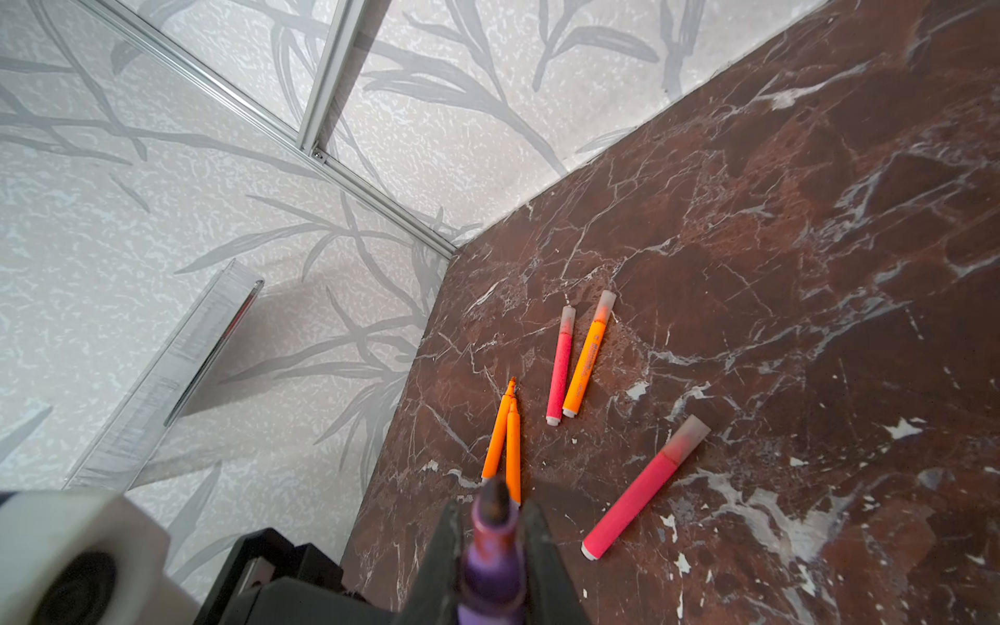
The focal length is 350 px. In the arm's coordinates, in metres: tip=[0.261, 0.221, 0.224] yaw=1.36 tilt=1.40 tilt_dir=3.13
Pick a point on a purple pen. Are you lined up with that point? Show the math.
Purple pen: pixel (491, 578)
Where the gripper would land if it went straight down: (482, 516)
Offset right in the picture ≈ 0.017 m
Offset up in the picture ≈ -0.019 m
Picture right, in the arm's axes = (cos(yaw), sin(yaw)) = (cos(1.36), sin(1.36)) = (0.209, 0.978)
Picture up, in the arm's axes = (-sin(yaw), cos(yaw)) = (-0.978, 0.209)
Move = offset right × picture right + offset up × picture up = 0.017 × (0.209, 0.978) + (-0.019) × (-0.978, 0.209) = (0.022, 0.013) m
Target = tip + move = (0.261, 0.221) + (0.022, 0.013) = (0.283, 0.234) m
Length of the move = √(0.022² + 0.013²) = 0.026 m
Lined up (within 0.02 m)? 0.026 ≥ 0.02, so no
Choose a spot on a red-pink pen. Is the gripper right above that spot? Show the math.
Red-pink pen: pixel (557, 391)
Where the gripper would land if it went straight down: (482, 516)
Offset right in the picture ≈ -0.110 m, after correcting for the viewing angle (in raw pixels, the point is right of the landing spot)
Offset up in the picture ≈ 0.192 m
Picture right, in the arm's axes = (cos(yaw), sin(yaw)) = (cos(1.36), sin(1.36)) = (0.209, 0.978)
Picture up, in the arm's axes = (-sin(yaw), cos(yaw)) = (-0.978, 0.209)
Move = offset right × picture right + offset up × picture up = -0.110 × (0.209, 0.978) + 0.192 × (-0.978, 0.209) = (-0.211, -0.067) m
Target = tip + move = (0.261, 0.221) + (-0.211, -0.067) = (0.050, 0.154) m
Length of the move = √((-0.211)² + (-0.067)²) = 0.221 m
Lined up (within 0.02 m)? 0.221 ≥ 0.02, so no
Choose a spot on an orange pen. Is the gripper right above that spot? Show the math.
Orange pen: pixel (585, 365)
Where the gripper would land if it went straight down: (482, 516)
Offset right in the picture ≈ -0.070 m, after correcting for the viewing angle (in raw pixels, the point is right of the landing spot)
Offset up in the picture ≈ 0.202 m
Picture right, in the arm's axes = (cos(yaw), sin(yaw)) = (cos(1.36), sin(1.36)) = (0.209, 0.978)
Picture up, in the arm's axes = (-sin(yaw), cos(yaw)) = (-0.978, 0.209)
Move = offset right × picture right + offset up × picture up = -0.070 × (0.209, 0.978) + 0.202 × (-0.978, 0.209) = (-0.212, -0.026) m
Target = tip + move = (0.261, 0.221) + (-0.212, -0.026) = (0.049, 0.195) m
Length of the move = √((-0.212)² + (-0.026)²) = 0.214 m
Lined up (within 0.02 m)? 0.214 ≥ 0.02, so no
